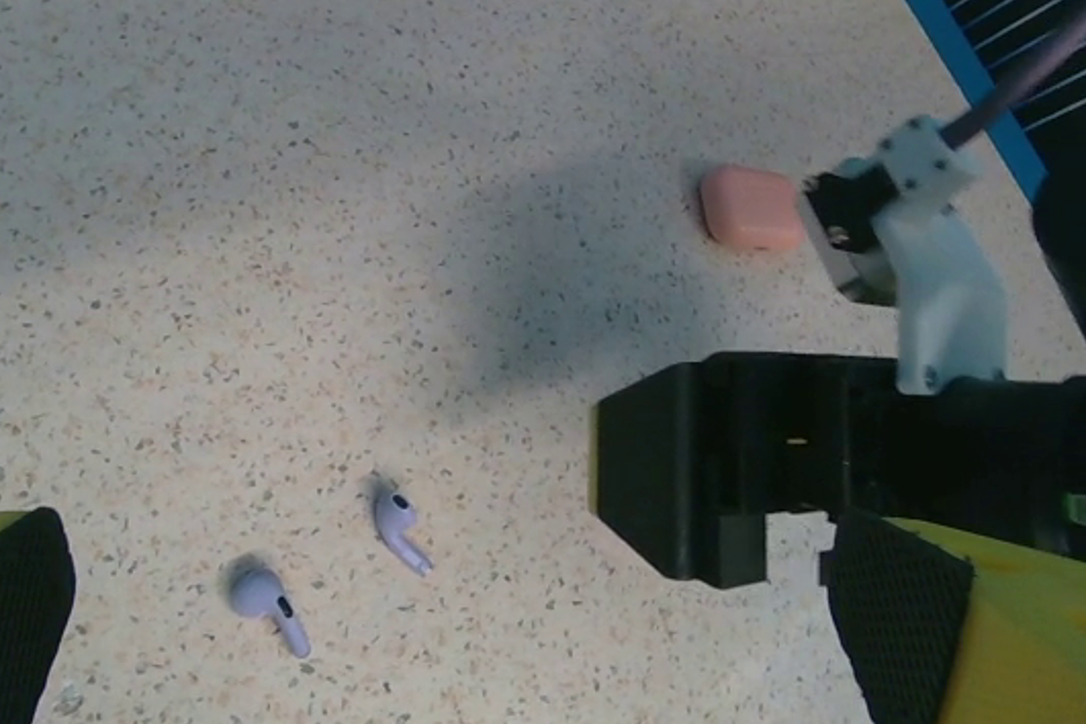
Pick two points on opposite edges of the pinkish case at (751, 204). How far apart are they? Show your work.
True size ~ 4.2 cm
Edges: (751, 170), (751, 250)
Apparent size = 250 - 170 = 80 px
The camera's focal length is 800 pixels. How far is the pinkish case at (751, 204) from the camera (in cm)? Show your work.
Depth = focal length * true size / apparent size = 800 * 4.2 / 80 = 42.0 cm
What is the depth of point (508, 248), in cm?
35.9
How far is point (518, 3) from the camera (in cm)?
41.8
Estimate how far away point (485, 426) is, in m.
0.324
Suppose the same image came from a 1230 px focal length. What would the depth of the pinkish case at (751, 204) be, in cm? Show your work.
Depth = focal length * true size / apparent size = 1230 * 4.2 / 80 = 64.6 cm
